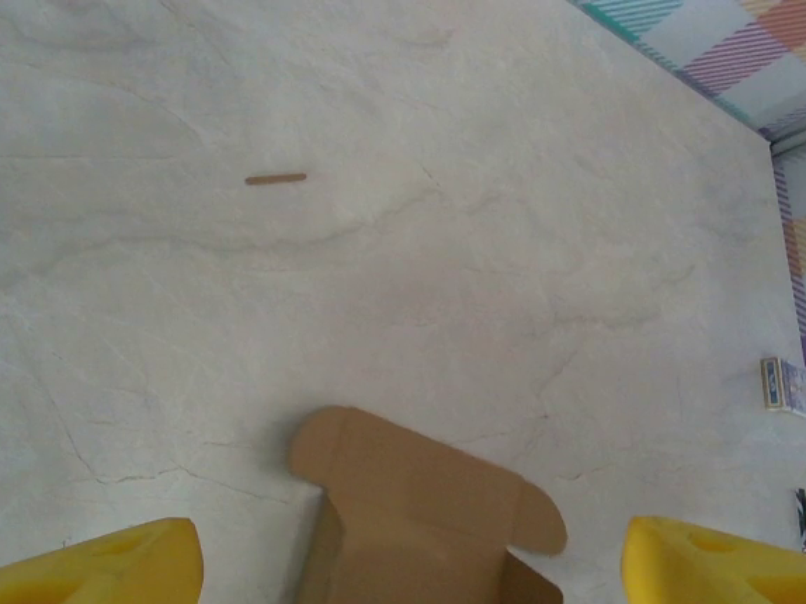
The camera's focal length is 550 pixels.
**What's the move from fingertips to the thin stick, per gripper axis? [inches] Answer in a sentence.**
It needs 2.9 inches to the left, 0.6 inches up and 10.9 inches forward.

**what correction lines the end effector up with the cardboard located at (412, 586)? horizontal and vertical
[inches] Answer in a sentence.**
Slide 0.1 inches to the right and 7.8 inches down.

**Along the gripper's pointing direction, would the cardboard lie beyond a 12 inches advance? (yes/no)**
no

